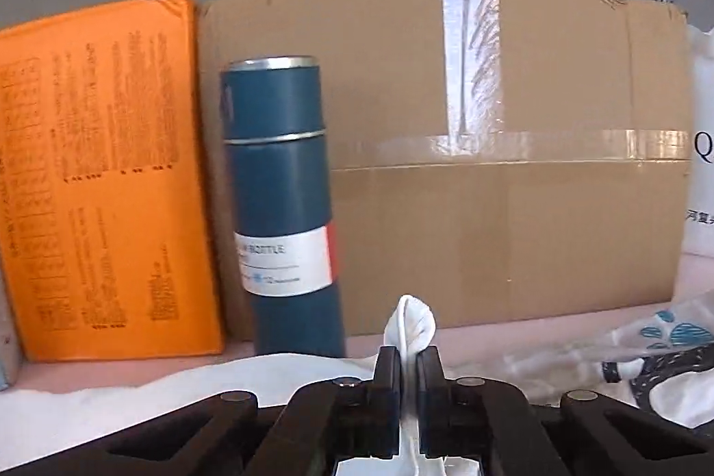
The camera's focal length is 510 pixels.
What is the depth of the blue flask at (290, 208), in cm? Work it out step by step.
Real size ≈ 6.1 cm
Edges: (232, 214), (331, 205)
Apparent size = sqrt((331 - 232)^2 + (214 - 205)^2) = 99 px
Distance from the camera = focal length * real size / apparent size = 510 * 6.1 / 99 = 31.4 cm
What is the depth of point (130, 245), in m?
0.350
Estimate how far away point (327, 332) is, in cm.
33.0
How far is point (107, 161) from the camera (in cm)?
33.1
